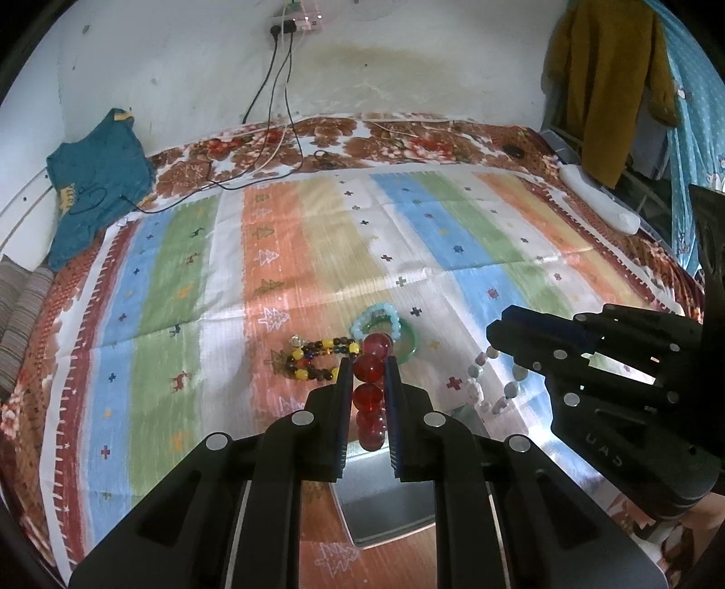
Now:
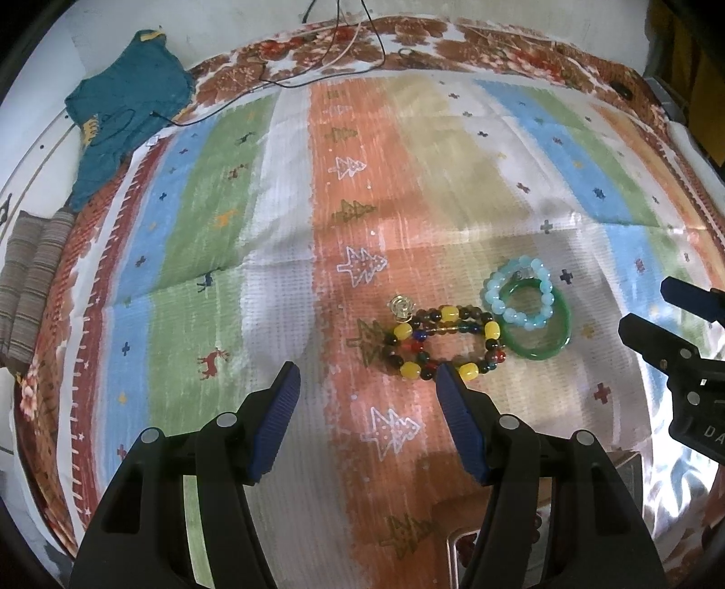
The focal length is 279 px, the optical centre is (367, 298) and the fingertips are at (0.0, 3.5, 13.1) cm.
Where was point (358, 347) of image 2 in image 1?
[271, 364]
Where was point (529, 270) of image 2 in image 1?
[381, 310]
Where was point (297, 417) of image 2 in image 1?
[234, 406]
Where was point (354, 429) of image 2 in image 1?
[268, 409]
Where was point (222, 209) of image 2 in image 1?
[182, 285]
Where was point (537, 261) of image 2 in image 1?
[387, 305]
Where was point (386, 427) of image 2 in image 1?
[288, 408]
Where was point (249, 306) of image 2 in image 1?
[205, 344]
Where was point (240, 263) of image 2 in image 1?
[198, 318]
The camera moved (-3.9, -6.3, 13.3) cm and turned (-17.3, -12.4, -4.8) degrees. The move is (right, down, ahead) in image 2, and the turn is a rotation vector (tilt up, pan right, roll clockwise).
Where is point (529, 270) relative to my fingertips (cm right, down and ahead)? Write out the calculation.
Same point in image 1: (381, 310)
Lens distortion: too large to triangulate
Estimated depth ≈ 21.4 cm
Right of the camera ≈ 14.1 cm
Down from the camera ≈ -2.4 cm
From the fingertips = (right, down, depth) - fingertips = (14.1, -2.4, 21.4) - (0.0, 3.5, 13.1) = (14.1, -5.9, 8.3) cm
Would closing now pinch that exact spot? no
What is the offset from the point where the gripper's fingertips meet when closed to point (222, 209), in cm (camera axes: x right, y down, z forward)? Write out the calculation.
Same point in image 1: (182, 285)
Lens distortion: too large to triangulate
Estimated depth ≈ 27.6 cm
Right of the camera ≈ -16.6 cm
Down from the camera ≈ -10.2 cm
From the fingertips = (right, down, depth) - fingertips = (-16.6, -10.2, 27.6) - (0.0, 3.5, 13.1) = (-16.6, -13.7, 14.5) cm
Would closing now pinch that exact spot? no
